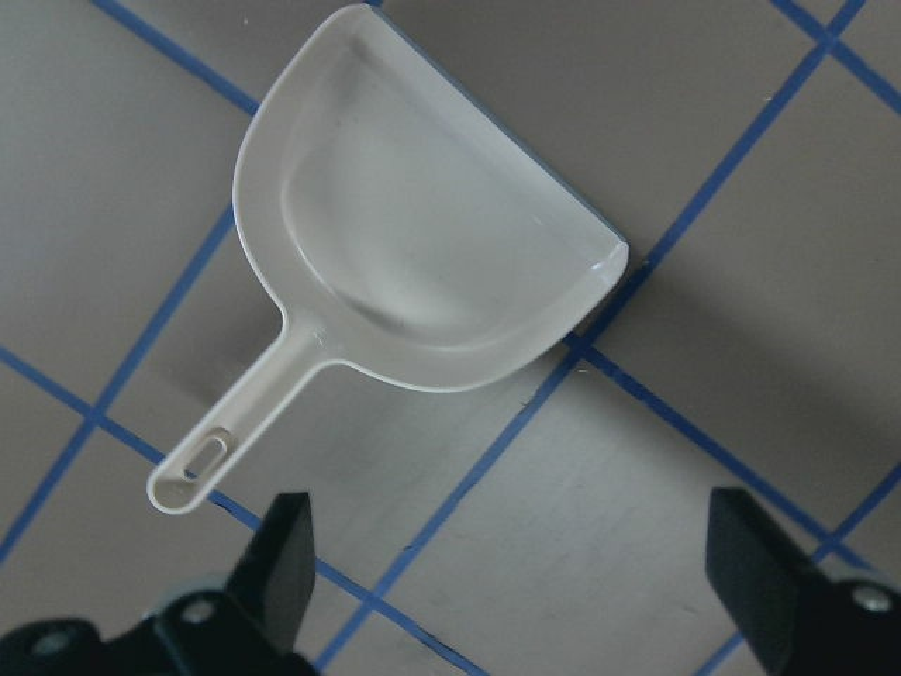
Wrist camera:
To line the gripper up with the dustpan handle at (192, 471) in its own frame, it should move 18.1 centimeters to the left and 9.3 centimeters down.
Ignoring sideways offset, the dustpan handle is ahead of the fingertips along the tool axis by 22.4 centimeters.
